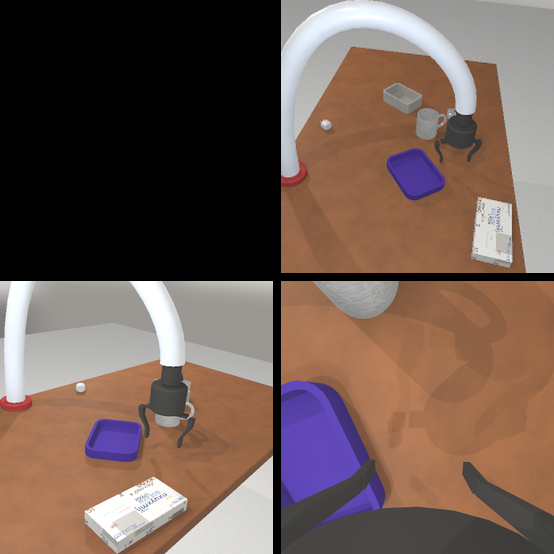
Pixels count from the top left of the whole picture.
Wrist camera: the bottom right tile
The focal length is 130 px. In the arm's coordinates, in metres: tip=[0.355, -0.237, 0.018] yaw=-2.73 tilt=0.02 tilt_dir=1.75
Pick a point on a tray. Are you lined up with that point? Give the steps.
Tray: pixel (321, 448)
Where the gripper would land: (419, 451)
Gap right in the picture ≈ -0.110 m
Gap up in the picture ≈ 0.002 m
Picture right, in the arm's axes = (cos(yaw), sin(yaw)) = (cos(-2.73), sin(-2.73)) = (-0.916, -0.400)
Picture up, in the arm's axes = (-sin(yaw), cos(yaw)) = (0.400, -0.916)
Move = gap right × picture right + gap up × picture up = -0.110 × (-0.916, -0.400) + 0.002 × (0.400, -0.916) = (0.102, 0.042) m
Target = tip + move = (0.355, -0.237) + (0.102, 0.042) = (0.457, -0.195) m
Length of the move = √(0.102² + 0.042²) = 0.110 m
Lined up (within 0.02 m)? 0.110 ≥ 0.02, so no
